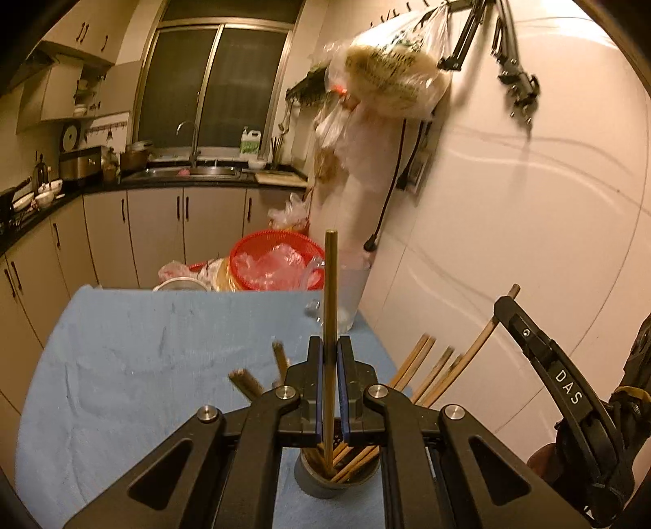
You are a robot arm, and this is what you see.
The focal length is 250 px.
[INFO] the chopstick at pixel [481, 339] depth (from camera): 16 centimetres
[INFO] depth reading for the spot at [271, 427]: 6 centimetres
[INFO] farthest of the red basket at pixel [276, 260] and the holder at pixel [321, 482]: The red basket
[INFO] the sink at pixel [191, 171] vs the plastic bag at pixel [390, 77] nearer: The plastic bag
